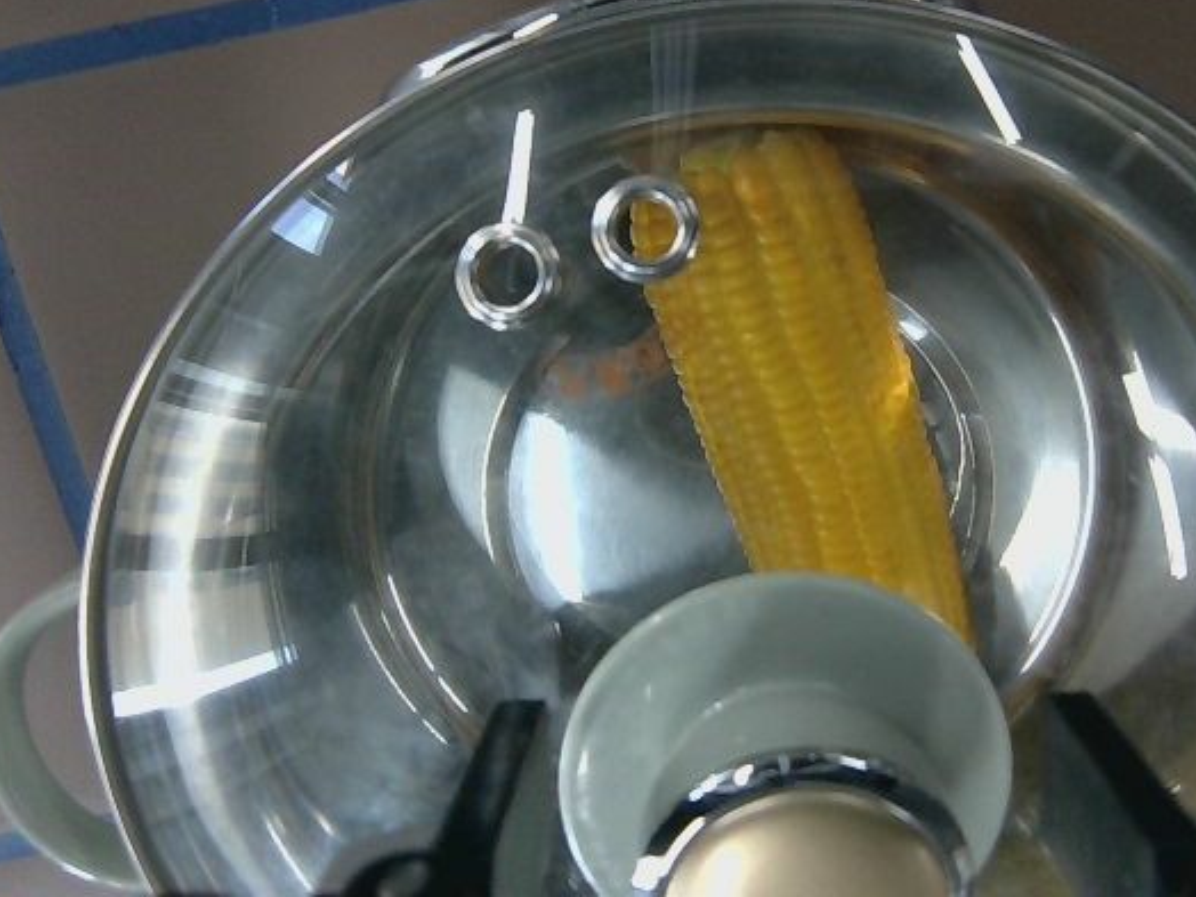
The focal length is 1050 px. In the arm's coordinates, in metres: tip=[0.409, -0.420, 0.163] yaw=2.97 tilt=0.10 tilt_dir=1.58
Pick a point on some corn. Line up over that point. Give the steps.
Corn: at (806, 393)
Spot straight below the gripper: (790, 738)
Offset right in the picture ≈ 0.011 m
Offset up in the picture ≈ 0.037 m
Picture right, in the arm's axes = (cos(yaw), sin(yaw)) = (cos(2.97), sin(2.97)) = (-0.985, 0.171)
Picture up, in the arm's axes = (-sin(yaw), cos(yaw)) = (-0.171, -0.985)
Move = offset right × picture right + offset up × picture up = 0.011 × (-0.985, 0.171) + 0.037 × (-0.171, -0.985) = (-0.017, -0.035) m
Goal = tip + move = (0.409, -0.420) + (-0.017, -0.035) = (0.392, -0.455) m
Length of the move = √((-0.017)² + (-0.035)²) = 0.039 m
Already lined up (within 0.02 m)? 0.039 ≥ 0.02, so no
